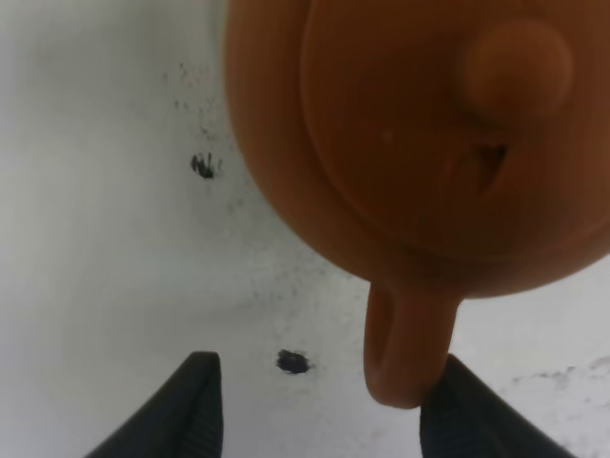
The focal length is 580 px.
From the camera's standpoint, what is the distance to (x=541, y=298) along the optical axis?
161mm

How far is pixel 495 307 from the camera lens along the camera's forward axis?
0.163 metres

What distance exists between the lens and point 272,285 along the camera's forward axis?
16.4 cm

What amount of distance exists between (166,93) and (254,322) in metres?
0.068

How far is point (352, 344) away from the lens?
16.7 cm

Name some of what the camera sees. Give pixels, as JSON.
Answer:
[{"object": "squat reddish-brown clay teapot", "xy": [409, 142]}]

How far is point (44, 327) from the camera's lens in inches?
6.69

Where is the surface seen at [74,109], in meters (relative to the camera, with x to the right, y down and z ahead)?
(-0.060, -0.030, 0.154)

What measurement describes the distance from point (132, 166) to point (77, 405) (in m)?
0.076

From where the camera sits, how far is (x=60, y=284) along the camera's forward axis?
0.545ft

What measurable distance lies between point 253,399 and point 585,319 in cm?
9.7

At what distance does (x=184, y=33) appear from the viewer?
14.8 cm

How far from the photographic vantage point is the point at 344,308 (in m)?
0.164

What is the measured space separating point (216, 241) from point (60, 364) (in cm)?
6.1

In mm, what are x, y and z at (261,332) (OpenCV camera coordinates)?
(-12, 31, 167)
